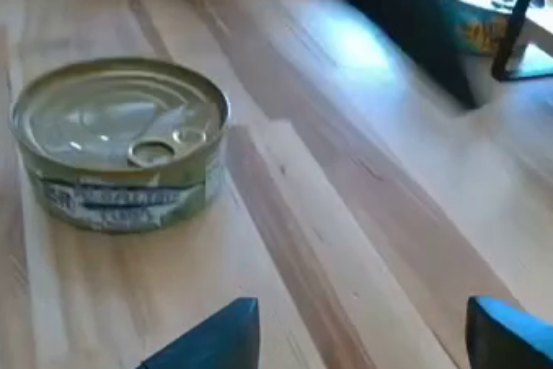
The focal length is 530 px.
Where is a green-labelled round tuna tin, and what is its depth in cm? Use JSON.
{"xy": [119, 118], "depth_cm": 22.0}
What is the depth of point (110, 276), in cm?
19.5
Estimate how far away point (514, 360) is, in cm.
8.4
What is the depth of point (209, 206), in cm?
23.1
